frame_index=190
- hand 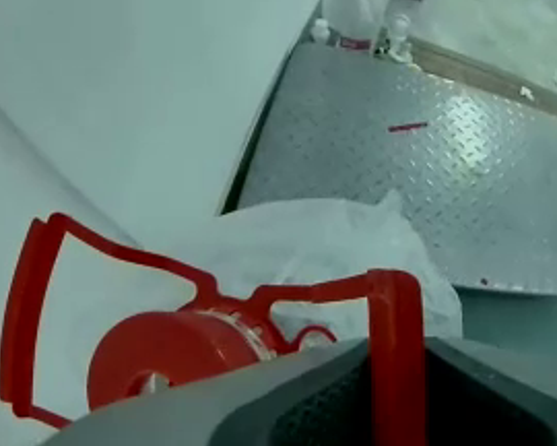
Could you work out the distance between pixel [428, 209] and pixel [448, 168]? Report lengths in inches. roughly 5.5 in
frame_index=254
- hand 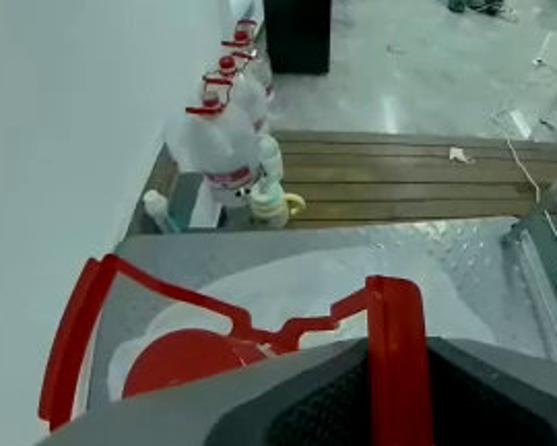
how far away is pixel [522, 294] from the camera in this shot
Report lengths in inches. roughly 23.4 in
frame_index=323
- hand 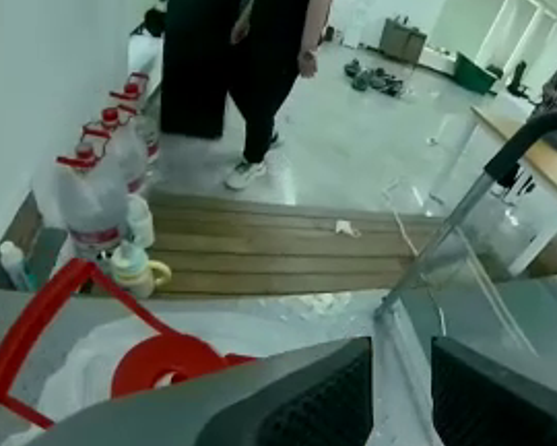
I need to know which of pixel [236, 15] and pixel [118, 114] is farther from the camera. pixel [236, 15]
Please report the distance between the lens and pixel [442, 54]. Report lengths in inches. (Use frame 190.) roughly 53.9 in
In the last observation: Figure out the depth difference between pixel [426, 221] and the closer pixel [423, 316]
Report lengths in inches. roughly 29.4 in
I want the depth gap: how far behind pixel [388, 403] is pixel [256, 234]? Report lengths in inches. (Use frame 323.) roughly 31.5 in
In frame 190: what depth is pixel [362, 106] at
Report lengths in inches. roughly 29.6 in
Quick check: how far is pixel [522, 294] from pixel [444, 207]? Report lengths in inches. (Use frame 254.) roughly 23.6 in
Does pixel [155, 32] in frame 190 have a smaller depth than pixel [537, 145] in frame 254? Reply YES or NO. YES
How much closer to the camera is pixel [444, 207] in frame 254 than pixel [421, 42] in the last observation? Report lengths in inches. 162.8 in
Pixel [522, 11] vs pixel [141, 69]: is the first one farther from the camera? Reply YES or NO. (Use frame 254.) YES
